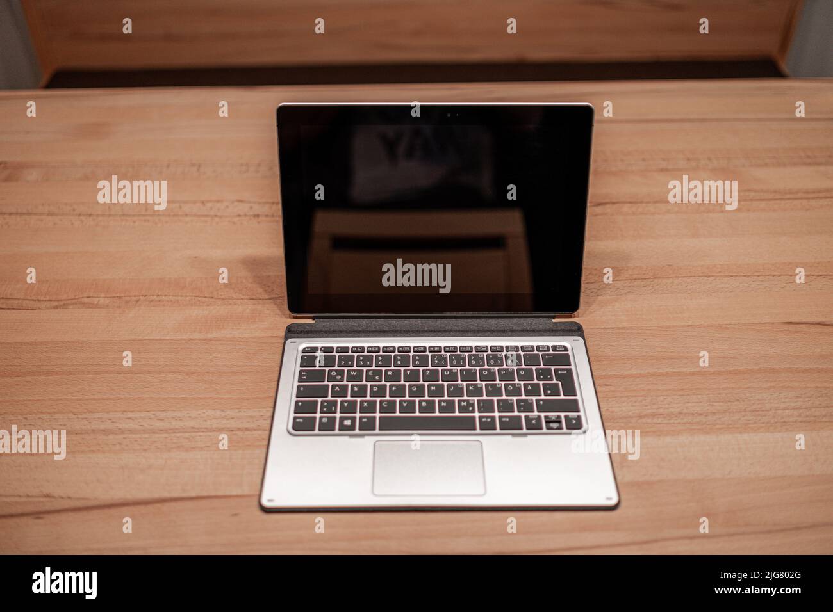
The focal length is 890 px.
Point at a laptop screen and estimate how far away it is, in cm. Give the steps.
Position in the image: (435, 208)
Opposite edges: (282, 208), (585, 205)
Apparent size = sqrt((585 - 282)^2 + (208 - 205)^2) = 303 px
Real size ≈ 29.5 cm
Distance = focal length * real size / apparent size = 890 * 29.5 / 303 = 86.7 cm
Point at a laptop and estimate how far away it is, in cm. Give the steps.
Position in the image: (433, 312)
Opposite edges: (430, 105), (440, 509)
Apparent size = sqrt((440 - 430)^2 + (509 - 105)^2) = 404 px
Real size ≈ 38.5 cm
Distance = focal length * real size / apparent size = 890 * 38.5 / 404 = 84.8 cm
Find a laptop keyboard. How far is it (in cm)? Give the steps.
Position in the image: (435, 390)
Opposite edges: (292, 392), (575, 390)
Apparent size = sqrt((575 - 292)^2 + (392 - 390)^2) = 283 px
Real size ≈ 26.0 cm
Distance = focal length * real size / apparent size = 890 * 26.0 / 283 = 81.8 cm
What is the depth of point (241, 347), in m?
0.87
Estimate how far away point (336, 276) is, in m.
0.88
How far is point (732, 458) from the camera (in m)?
0.78
